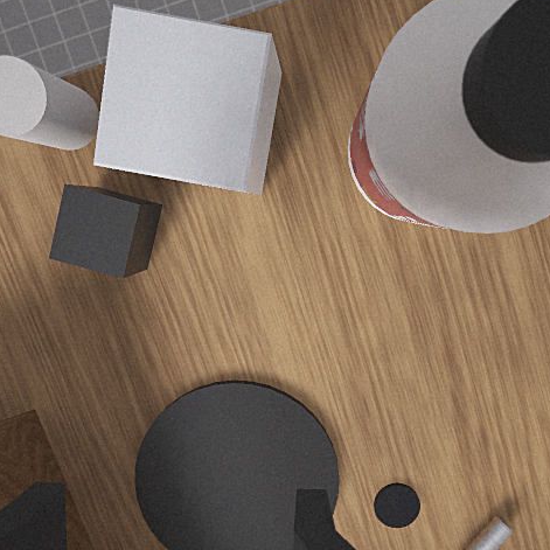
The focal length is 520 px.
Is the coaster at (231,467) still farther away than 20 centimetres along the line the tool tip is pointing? no
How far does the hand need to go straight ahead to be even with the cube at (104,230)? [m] 0.063 metres
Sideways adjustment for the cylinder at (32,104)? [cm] left: 6.0 centimetres
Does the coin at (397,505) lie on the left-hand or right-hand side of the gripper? right
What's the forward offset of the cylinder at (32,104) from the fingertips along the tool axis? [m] 0.049 metres
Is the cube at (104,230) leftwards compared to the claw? yes
